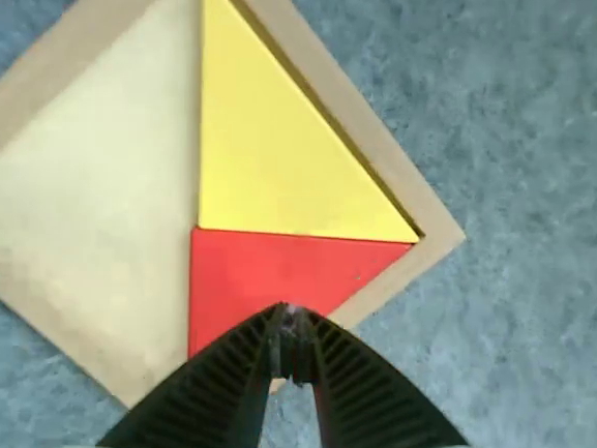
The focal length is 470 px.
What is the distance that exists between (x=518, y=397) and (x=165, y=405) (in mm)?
139

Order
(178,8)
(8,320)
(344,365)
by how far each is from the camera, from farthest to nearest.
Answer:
(8,320), (178,8), (344,365)

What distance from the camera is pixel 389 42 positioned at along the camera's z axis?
0.139 m

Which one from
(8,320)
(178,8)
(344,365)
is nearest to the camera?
(344,365)

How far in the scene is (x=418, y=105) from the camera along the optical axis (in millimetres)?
144

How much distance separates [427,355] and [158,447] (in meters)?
0.111

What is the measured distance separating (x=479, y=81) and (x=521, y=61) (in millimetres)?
14

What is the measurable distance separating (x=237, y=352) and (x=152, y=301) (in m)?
0.060

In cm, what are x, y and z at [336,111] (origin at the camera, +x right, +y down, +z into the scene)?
(1.1, -3.2, 13.4)

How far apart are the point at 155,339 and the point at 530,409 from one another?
139mm

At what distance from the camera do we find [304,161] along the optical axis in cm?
13.6

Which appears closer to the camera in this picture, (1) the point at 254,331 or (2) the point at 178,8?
(1) the point at 254,331

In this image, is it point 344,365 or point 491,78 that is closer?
point 344,365

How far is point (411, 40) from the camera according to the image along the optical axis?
0.456 ft

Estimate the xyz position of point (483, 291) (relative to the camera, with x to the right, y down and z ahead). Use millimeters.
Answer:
(65, 24, 160)

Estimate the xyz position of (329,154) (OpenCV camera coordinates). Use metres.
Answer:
(0.009, -0.020, 0.136)

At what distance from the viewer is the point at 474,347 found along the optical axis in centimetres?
16.5

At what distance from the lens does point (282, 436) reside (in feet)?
0.549

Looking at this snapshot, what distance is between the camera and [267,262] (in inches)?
5.62

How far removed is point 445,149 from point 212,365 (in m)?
0.097

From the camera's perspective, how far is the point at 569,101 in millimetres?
146

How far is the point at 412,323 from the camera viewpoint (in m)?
0.161

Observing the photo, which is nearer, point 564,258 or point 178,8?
point 178,8
